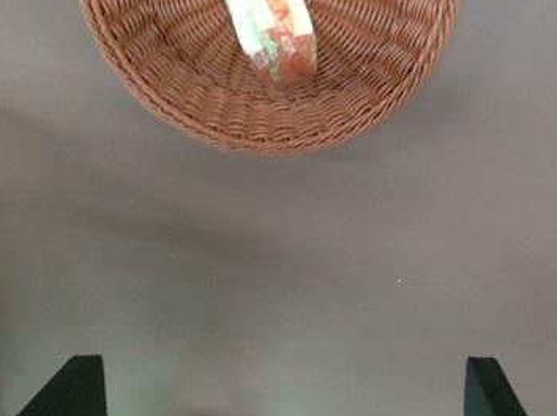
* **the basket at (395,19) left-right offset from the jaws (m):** 0.064 to the right
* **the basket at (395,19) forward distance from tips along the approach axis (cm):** 37.0
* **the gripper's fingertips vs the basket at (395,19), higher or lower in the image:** lower
